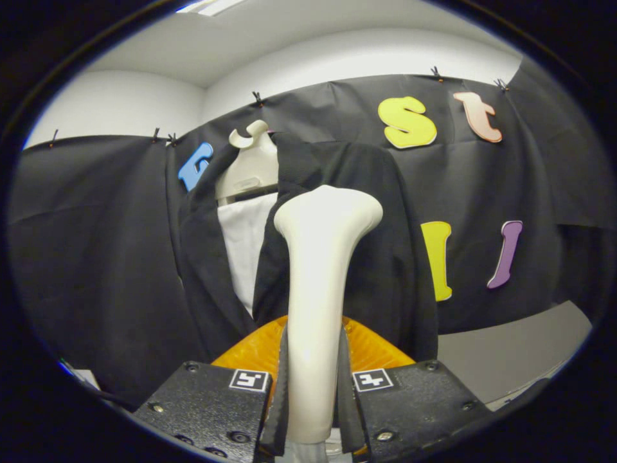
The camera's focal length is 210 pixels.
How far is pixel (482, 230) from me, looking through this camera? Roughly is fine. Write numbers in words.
Fifty centimetres
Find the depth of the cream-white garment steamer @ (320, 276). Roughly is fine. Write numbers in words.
Twelve centimetres
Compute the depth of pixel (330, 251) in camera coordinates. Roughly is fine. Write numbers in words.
Thirteen centimetres
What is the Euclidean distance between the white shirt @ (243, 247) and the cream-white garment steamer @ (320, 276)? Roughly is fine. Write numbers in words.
Nineteen centimetres
